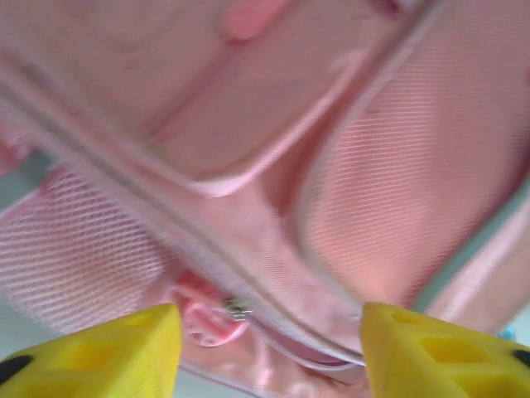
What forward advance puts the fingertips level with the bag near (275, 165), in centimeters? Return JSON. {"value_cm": 6.1}
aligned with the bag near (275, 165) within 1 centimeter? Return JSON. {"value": false}
